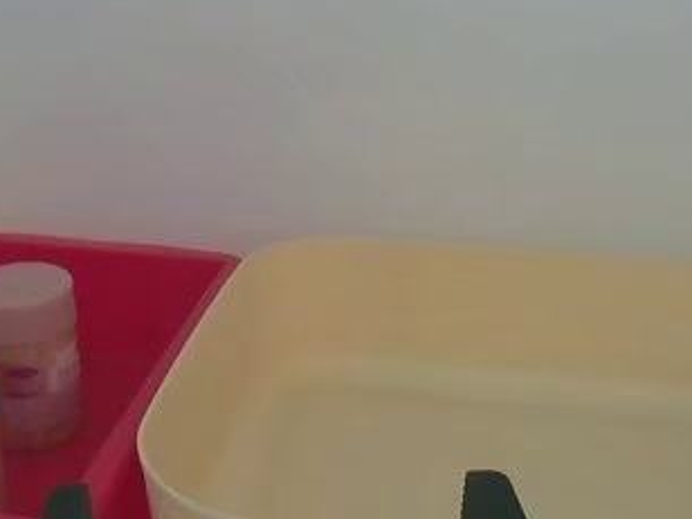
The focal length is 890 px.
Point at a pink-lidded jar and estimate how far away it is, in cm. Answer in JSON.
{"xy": [19, 304], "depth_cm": 39.8}
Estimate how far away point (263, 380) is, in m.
0.488
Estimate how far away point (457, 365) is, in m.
0.509
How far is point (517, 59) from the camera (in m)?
0.467
